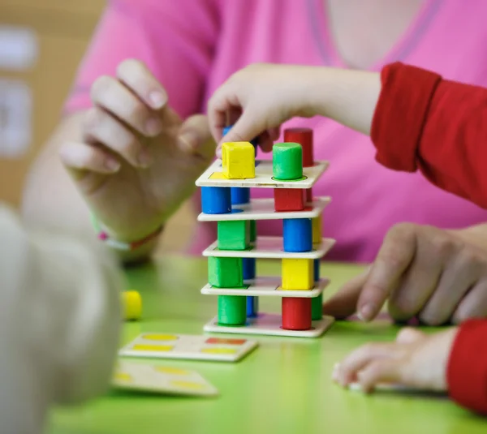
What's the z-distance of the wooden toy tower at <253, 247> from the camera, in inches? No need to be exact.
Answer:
38 inches or so.
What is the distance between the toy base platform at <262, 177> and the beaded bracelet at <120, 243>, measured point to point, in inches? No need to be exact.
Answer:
Looks like 12 inches.
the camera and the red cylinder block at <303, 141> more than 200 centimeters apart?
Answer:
nope
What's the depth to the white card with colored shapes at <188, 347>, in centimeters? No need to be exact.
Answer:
Estimated at 91 centimeters.
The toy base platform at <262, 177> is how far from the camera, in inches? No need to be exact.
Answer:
I'd estimate 37 inches.
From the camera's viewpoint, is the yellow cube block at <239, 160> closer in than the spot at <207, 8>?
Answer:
yep
